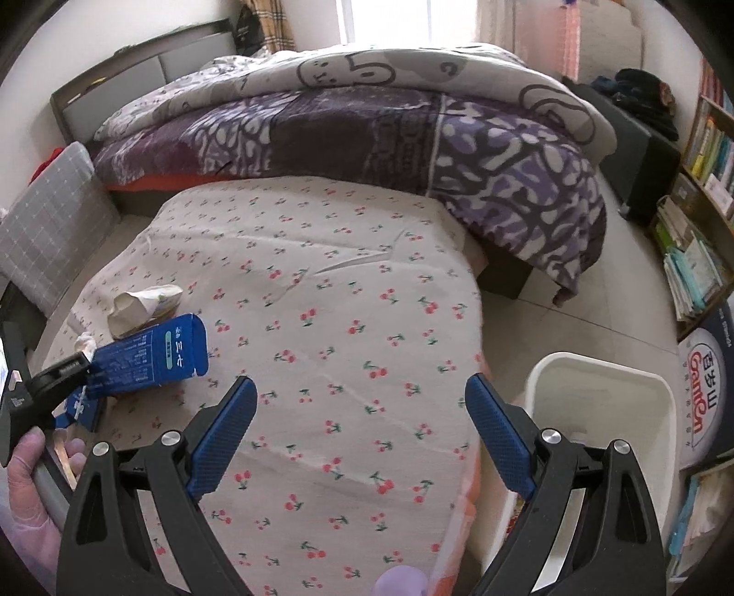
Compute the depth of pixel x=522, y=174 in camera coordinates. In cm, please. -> 29.2 centimeters
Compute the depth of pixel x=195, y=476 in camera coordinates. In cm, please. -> 5.6 centimeters
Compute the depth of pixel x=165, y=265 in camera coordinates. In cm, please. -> 31.0 centimeters
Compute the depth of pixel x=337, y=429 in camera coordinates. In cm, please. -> 19.2 centimeters
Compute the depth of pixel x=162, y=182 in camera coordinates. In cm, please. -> 60.3 centimeters
